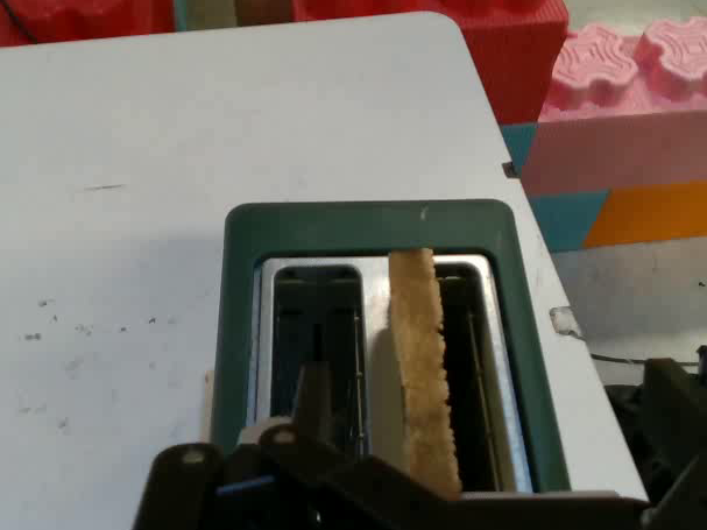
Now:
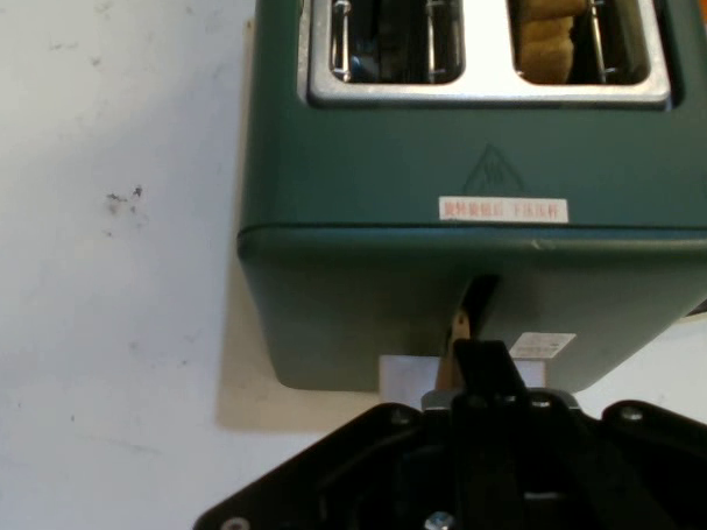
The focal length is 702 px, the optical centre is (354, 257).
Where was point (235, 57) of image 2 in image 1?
[194, 415]
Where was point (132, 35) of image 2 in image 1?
[99, 396]
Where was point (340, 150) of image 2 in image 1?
out of view
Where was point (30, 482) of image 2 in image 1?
out of view
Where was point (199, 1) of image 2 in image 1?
[163, 358]
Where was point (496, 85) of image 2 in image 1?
out of view
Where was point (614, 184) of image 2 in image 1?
out of view
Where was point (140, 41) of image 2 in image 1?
[106, 402]
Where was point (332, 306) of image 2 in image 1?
out of view
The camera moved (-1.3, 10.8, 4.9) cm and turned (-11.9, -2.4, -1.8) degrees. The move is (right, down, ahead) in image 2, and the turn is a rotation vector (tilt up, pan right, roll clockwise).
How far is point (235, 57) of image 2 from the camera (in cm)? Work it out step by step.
Same point in image 1: (194, 415)
Lens distortion: small
With the camera's turn undone = (194, 415) rotated by (11.9, 2.4, 1.8) degrees = (226, 261)
Shift in y = 261 - 57 = 204 px
Pixels from centre = 261 - 257 = 4 px
Depth = (focal length · move down - pixels from centre · move ahead) / shift = (702 · 10.8 - 4 · 4.9) / 204 = (7581.6 - 19.6) / 204 = 7562 / 204 = 37.1 cm
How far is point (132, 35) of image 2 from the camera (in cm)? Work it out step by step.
Same point in image 1: (99, 396)
Lens distortion: small
With the camera's turn undone = (99, 396) rotated by (11.9, 2.4, 1.8) degrees = (134, 240)
Shift in y = 240 - 35 = 205 px
Pixels from centre = 240 - 257 = -17 px
Depth = (focal length · move down - pixels from centre · move ahead) / shift = (702 · 10.8 - (-17) · 4.9) / 205 = (7581.6 - (-83.3)) / 205 = 7664.9 / 205 = 37.4 cm
